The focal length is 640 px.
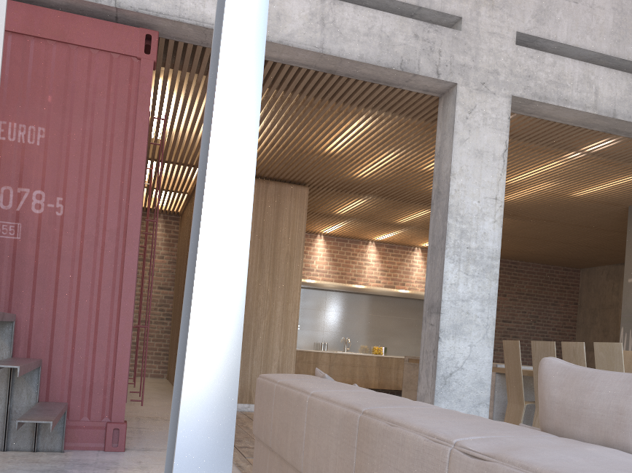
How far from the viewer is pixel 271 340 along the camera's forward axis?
28.7 feet

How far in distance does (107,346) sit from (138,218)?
0.96m

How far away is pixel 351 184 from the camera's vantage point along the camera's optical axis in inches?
363

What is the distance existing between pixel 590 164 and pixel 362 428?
6284 millimetres

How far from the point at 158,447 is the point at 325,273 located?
8690 mm

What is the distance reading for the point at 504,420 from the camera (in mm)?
7231

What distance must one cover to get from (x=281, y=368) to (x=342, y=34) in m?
4.86

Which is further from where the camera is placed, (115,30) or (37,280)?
(115,30)

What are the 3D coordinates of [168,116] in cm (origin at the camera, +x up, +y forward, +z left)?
(124, 703, 154)

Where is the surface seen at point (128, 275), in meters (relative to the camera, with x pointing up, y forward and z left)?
(-0.29, 4.69, 1.36)

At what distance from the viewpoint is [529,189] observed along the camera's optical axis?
28.3 ft

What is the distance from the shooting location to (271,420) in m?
3.20

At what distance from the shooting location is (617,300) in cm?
1378

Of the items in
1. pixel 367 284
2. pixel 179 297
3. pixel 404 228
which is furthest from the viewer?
pixel 367 284

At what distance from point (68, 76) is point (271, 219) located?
4434mm

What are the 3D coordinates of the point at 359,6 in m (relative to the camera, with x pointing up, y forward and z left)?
(1.80, 5.40, -0.35)

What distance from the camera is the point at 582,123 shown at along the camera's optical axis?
20.3ft

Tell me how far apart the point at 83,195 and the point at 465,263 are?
9.95 ft

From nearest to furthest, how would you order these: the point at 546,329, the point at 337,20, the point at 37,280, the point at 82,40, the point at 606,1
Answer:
the point at 37,280, the point at 82,40, the point at 337,20, the point at 606,1, the point at 546,329

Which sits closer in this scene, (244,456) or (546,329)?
(244,456)

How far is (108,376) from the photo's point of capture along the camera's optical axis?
4572mm

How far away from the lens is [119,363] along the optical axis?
15.0 ft

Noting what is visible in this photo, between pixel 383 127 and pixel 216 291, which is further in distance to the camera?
pixel 383 127
